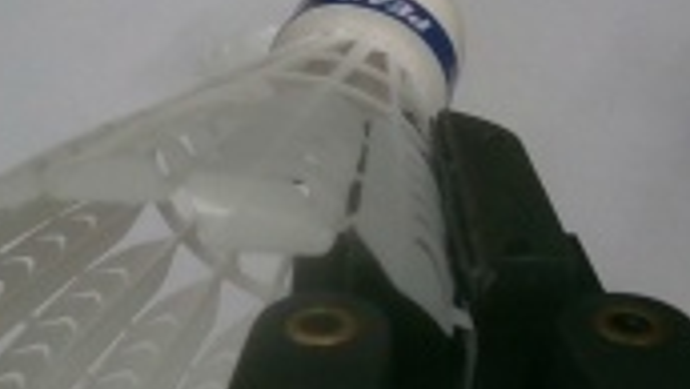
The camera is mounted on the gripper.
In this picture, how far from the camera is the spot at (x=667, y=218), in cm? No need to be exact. about 42 cm
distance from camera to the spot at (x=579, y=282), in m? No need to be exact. about 0.08 m
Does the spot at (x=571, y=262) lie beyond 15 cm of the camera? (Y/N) N
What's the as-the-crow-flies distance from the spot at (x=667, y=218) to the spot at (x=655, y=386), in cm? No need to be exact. about 38 cm
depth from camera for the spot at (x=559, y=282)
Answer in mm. about 80 mm
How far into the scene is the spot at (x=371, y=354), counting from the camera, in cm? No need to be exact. about 7 cm
